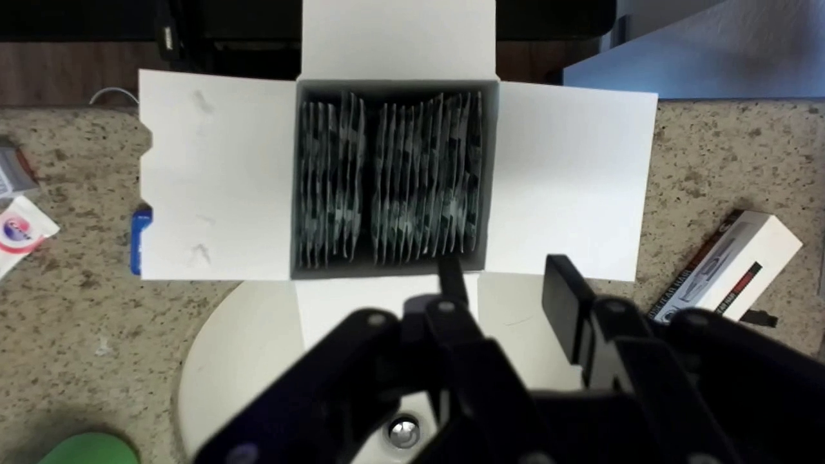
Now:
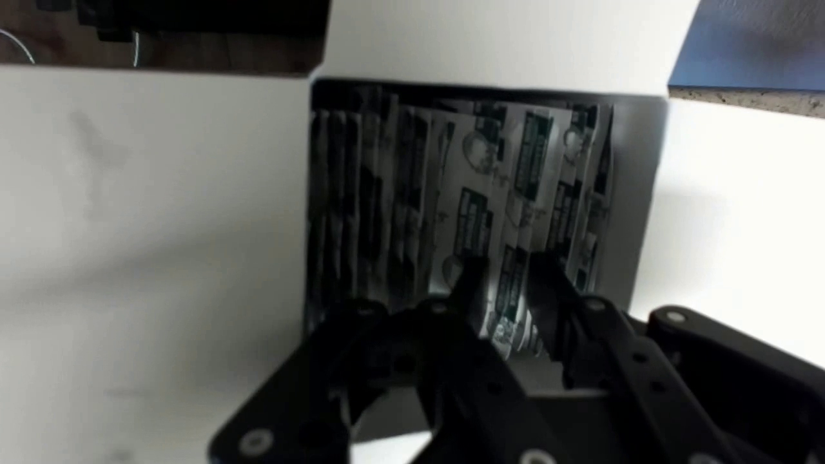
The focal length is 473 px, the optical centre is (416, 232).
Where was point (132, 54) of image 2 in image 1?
hidden
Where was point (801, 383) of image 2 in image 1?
on the gripper
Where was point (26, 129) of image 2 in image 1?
[191, 113]
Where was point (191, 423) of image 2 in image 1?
[253, 262]
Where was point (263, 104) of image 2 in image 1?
[289, 103]
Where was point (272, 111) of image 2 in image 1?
[293, 106]
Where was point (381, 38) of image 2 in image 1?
[346, 70]
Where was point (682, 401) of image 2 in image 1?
on the gripper
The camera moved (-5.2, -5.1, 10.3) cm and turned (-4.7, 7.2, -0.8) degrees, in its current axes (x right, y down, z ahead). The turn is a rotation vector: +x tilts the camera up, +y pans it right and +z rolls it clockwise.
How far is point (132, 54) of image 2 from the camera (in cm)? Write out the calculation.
Same point in image 1: hidden, so can't triangulate
Depth by eye ≈ 91.8 cm
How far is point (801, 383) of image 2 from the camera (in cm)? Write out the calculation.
Same point in image 1: it moves with the camera, so can't triangulate
Depth by eye ≈ 9.7 cm
